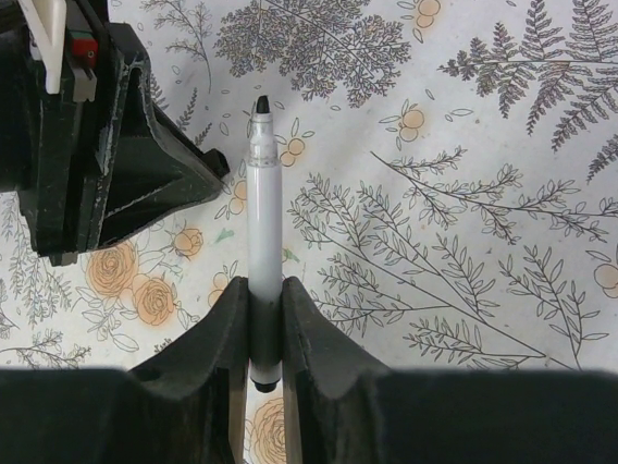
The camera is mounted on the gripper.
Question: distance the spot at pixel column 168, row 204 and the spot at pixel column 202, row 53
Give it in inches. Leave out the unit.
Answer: 4.3

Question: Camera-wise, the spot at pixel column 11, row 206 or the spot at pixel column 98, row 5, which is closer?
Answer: spot at pixel column 98, row 5

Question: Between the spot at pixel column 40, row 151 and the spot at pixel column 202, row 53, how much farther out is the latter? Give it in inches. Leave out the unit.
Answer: 5.4

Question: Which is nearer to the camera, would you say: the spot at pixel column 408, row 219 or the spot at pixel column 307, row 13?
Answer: spot at pixel column 408, row 219

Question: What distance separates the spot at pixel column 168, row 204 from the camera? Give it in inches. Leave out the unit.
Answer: 9.3

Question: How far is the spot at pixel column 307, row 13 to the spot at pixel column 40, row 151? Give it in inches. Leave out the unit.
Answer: 6.9

